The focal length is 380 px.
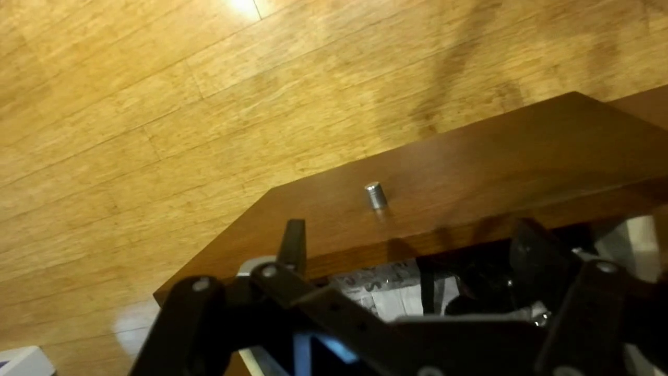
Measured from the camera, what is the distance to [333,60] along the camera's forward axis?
1152mm

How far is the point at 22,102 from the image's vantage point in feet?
5.018

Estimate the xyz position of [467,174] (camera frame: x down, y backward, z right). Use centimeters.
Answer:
(-1.2, -27.6, 9.4)

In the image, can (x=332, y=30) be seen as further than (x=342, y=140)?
No

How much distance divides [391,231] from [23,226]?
85.68 inches

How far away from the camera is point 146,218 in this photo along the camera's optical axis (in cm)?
158.0

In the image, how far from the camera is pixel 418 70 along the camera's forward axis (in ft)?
3.616

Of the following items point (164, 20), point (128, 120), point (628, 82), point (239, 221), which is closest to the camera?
point (239, 221)

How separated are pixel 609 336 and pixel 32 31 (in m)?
1.863

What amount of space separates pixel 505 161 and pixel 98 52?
4.996ft

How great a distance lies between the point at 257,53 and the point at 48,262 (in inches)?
59.90

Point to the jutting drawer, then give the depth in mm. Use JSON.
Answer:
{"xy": [459, 172], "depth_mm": 287}

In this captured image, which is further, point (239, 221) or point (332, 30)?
point (332, 30)

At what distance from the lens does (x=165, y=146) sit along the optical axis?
4.680 ft

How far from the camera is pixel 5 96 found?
154.2cm

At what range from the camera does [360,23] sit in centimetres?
109.5

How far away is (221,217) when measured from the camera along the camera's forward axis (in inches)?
58.15

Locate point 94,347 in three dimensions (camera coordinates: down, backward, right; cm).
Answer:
(81.6, -199.5, -126.4)
